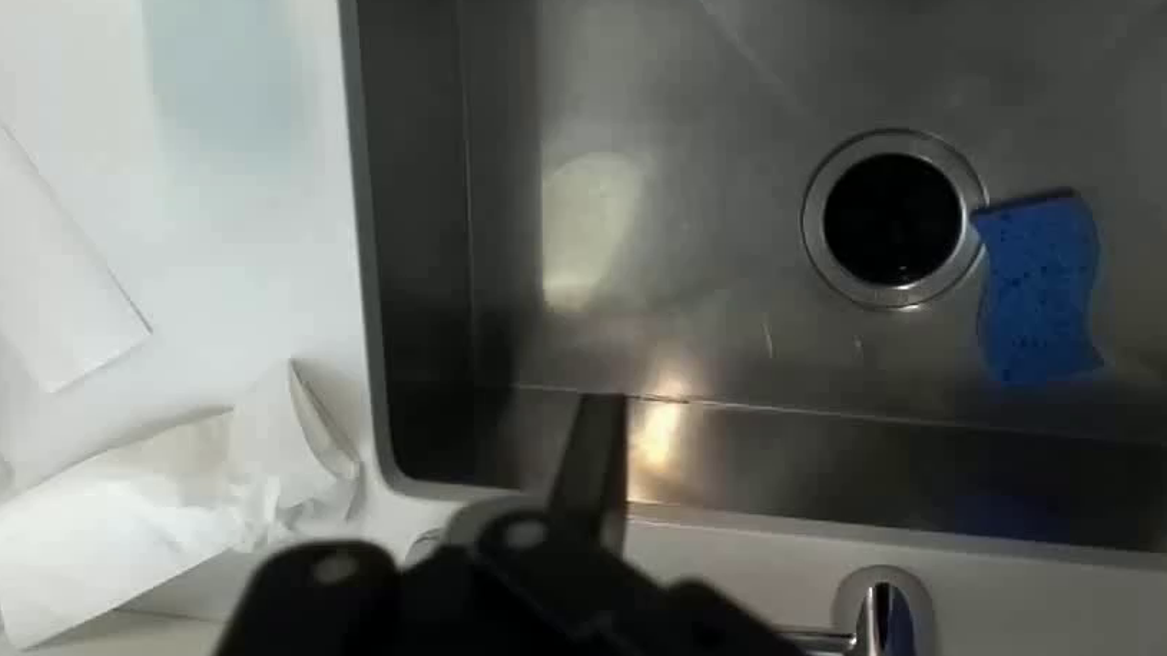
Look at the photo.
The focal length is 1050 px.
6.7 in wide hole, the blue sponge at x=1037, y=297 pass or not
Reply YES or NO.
YES

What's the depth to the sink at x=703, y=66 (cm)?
about 65.1 cm

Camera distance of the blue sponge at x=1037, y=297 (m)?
about 0.668 m

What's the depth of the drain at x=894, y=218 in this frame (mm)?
about 669 mm

